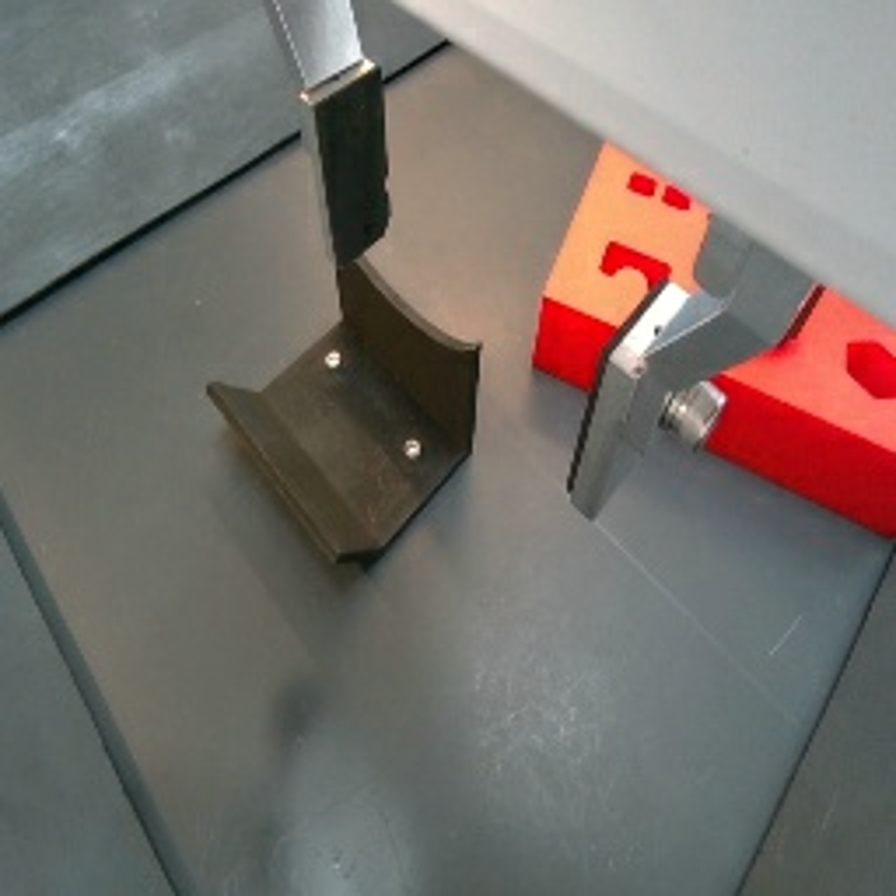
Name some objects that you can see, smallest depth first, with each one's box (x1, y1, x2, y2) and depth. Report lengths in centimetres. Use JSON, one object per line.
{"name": "red block", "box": [536, 147, 896, 539], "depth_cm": 29.8}
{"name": "black metal bracket", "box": [206, 262, 480, 564], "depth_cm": 34.5}

